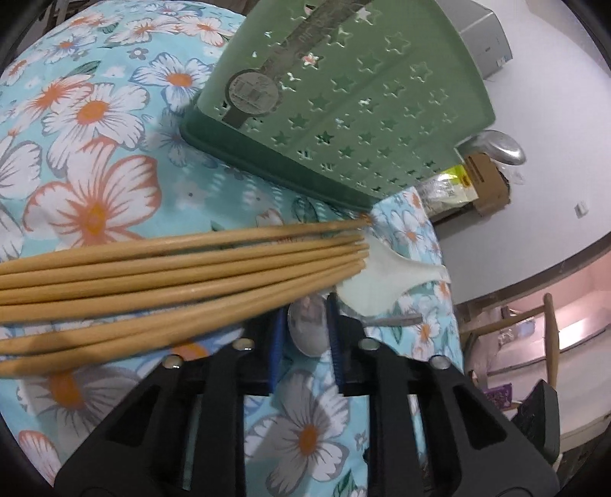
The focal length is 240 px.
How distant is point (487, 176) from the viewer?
1.176 metres

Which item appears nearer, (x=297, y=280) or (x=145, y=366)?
(x=145, y=366)

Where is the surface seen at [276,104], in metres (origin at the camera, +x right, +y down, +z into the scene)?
(-0.015, -0.070, 0.103)

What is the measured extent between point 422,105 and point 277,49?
0.078 metres

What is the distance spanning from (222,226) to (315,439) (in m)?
0.122

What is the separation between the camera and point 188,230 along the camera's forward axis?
9.6 centimetres

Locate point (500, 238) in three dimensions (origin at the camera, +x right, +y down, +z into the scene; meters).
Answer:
(1.459, -0.035, 1.331)

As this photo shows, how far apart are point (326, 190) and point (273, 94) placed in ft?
0.277

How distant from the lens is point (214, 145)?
0.121 m

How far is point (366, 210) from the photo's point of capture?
0.689 feet

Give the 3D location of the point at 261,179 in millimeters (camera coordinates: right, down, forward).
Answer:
(-28, -39, 140)

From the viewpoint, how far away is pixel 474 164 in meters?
1.252

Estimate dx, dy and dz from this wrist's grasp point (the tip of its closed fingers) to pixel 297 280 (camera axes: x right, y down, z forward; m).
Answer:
(-0.004, -0.016, -0.014)

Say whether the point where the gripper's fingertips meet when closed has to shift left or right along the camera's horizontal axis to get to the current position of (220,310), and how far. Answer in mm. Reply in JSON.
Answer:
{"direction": "left", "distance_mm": 35}

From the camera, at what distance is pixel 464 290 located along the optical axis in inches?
60.99

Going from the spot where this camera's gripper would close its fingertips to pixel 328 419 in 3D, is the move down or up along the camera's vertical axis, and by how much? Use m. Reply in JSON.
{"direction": "down", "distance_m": 0.062}

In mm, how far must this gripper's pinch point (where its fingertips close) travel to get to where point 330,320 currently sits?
31

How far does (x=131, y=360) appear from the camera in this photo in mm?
61

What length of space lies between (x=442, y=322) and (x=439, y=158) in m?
0.182

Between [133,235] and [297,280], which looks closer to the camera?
[133,235]

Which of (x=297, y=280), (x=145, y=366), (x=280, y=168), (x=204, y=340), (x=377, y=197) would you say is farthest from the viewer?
(x=377, y=197)

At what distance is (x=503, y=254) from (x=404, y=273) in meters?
1.792

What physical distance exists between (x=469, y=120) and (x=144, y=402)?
0.196 meters

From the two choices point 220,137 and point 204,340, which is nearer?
point 204,340

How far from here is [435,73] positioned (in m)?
0.077

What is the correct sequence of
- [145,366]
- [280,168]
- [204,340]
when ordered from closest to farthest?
1. [145,366]
2. [204,340]
3. [280,168]

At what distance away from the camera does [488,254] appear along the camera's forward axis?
140.2cm
